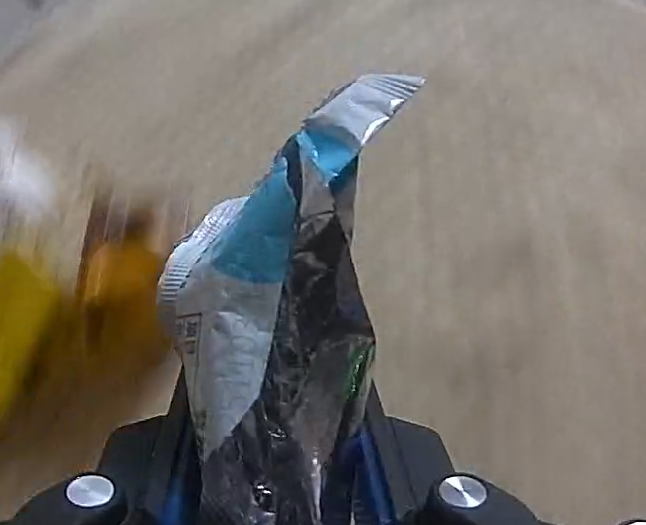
From the surface at (129, 167) to the surface at (218, 236) it is 0.166m.
The image puts the crumpled silver-and-blue wrapper at (281, 344) at a depth of 0.085m.
The depth at the table at (567, 253) is 0.180m.
